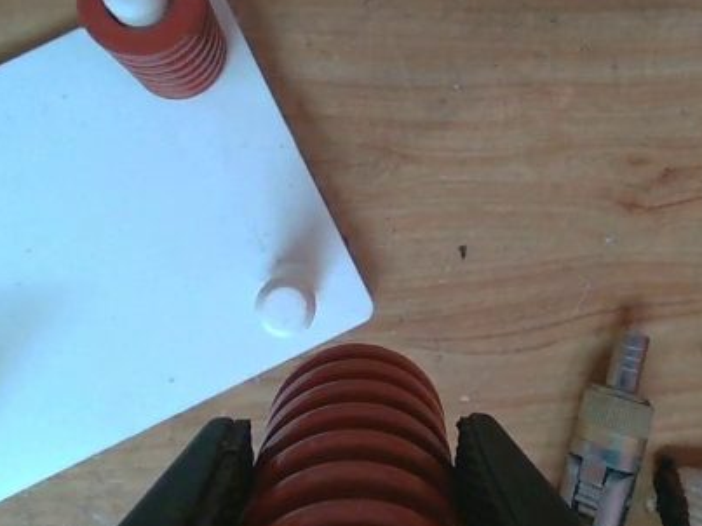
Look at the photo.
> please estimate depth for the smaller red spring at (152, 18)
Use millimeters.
The smaller red spring at (152, 18) sits about 152 mm away.
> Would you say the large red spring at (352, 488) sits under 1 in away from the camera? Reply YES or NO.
NO
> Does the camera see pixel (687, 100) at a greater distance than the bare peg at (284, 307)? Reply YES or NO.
YES
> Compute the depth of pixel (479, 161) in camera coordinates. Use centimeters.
I'd estimate 22.6 cm.
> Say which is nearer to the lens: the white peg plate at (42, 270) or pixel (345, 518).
The nearer one is pixel (345, 518).
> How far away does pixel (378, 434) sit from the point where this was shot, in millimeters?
About 90 mm from the camera.
